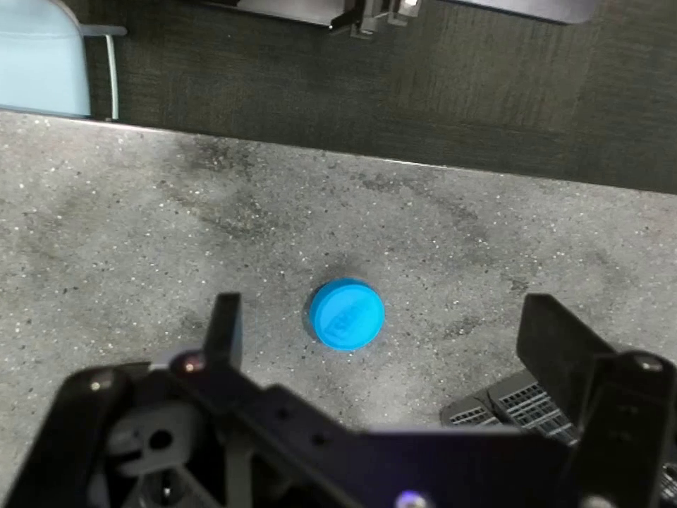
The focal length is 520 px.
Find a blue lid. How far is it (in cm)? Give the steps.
Location: (348, 314)
Endpoints: (308, 314), (384, 314)
Size in pixels = 384 - 308 = 76 px
Physical size ≈ 7.8 cm
Depth = focal length * physical size / size in pixels = 520 * 7.8 / 76 = 53.4 cm
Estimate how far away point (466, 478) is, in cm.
8.5
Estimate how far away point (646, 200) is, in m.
0.565
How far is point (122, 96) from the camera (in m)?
1.257
